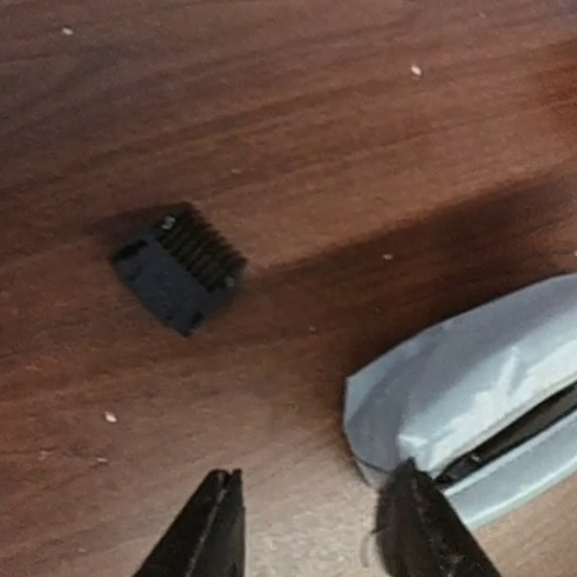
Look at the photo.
If a hook dragged the soft grey pouch horizontally until it reached the nearer side edge of the picture, would it move left or right?
Right.
In normalised coordinates running from -1 at the right edge to +1 at the left edge, is the soft grey pouch's horizontal coordinate negative or positive?
Negative.
